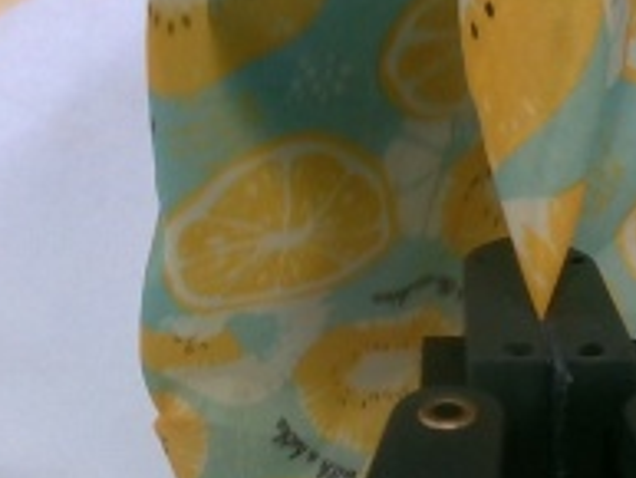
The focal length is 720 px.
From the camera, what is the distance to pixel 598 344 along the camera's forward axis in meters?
0.076

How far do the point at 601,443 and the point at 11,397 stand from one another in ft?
0.900

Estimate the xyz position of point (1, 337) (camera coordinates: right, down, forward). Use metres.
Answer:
(-0.125, 0.040, 0.317)

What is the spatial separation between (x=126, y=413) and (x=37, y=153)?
0.144 metres

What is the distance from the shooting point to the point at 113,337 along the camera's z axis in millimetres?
316

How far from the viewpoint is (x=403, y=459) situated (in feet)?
0.210

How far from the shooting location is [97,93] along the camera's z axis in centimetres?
39.4

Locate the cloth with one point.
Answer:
(532, 70)

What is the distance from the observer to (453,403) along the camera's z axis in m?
0.071

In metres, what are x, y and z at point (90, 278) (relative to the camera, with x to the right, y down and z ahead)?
(-0.096, 0.017, 0.333)

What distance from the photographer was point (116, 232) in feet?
1.135

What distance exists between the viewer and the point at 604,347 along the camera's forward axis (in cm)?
7.5

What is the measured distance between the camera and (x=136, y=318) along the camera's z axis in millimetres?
322

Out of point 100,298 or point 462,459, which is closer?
point 462,459

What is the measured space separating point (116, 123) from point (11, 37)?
0.278 ft
